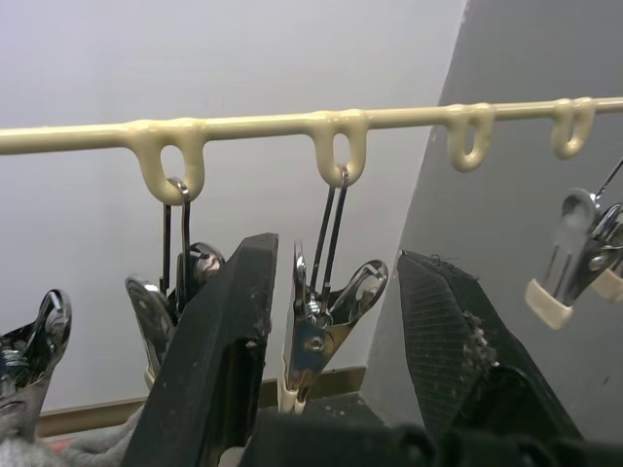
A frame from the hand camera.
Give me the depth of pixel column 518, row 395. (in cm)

About 6.3 cm from the camera.

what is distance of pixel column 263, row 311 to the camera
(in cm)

It's about 6.9 cm away.

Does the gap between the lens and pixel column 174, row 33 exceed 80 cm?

Nope

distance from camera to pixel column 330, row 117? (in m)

Somewhere near 0.108 m.

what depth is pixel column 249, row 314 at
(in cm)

The depth is 6.8 cm.

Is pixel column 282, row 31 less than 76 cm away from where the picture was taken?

Yep

